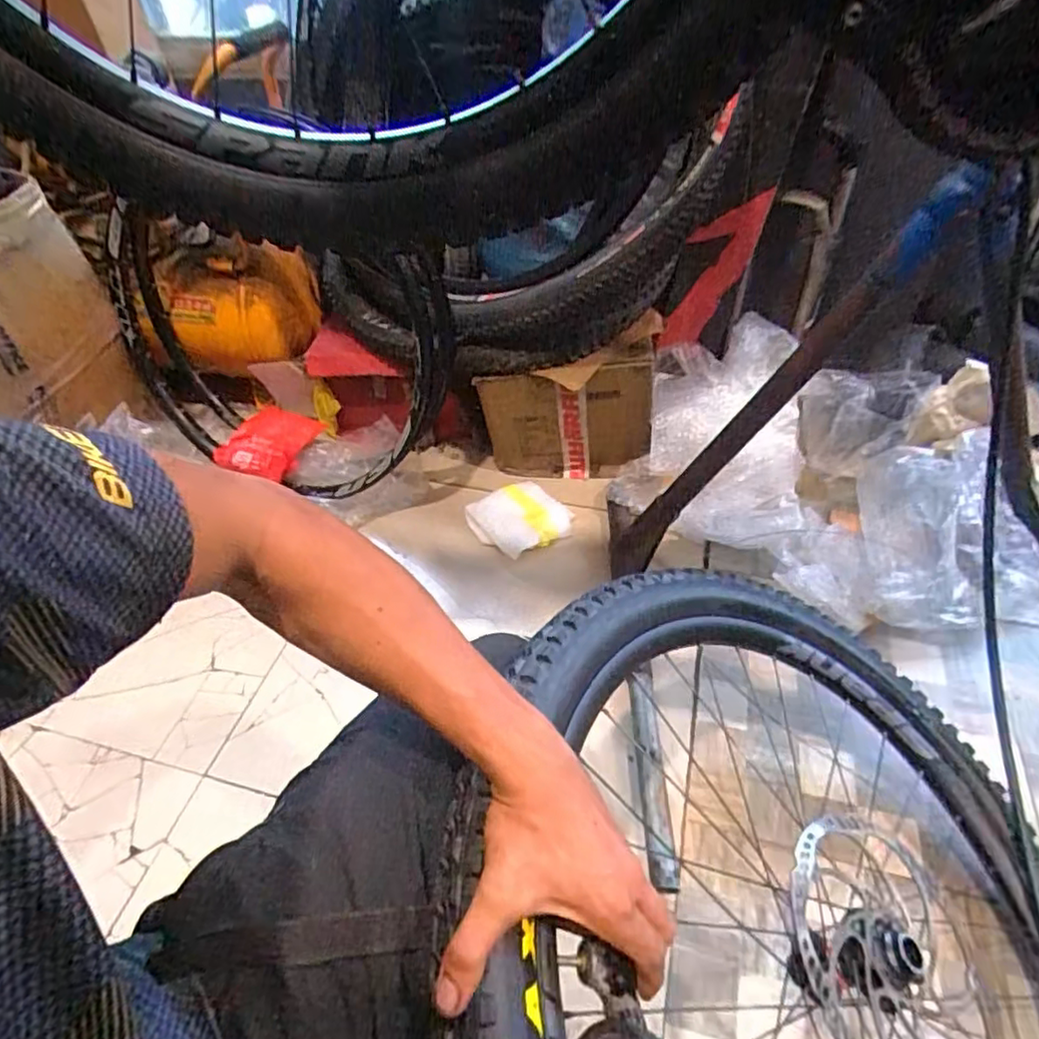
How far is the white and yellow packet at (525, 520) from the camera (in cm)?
111.0
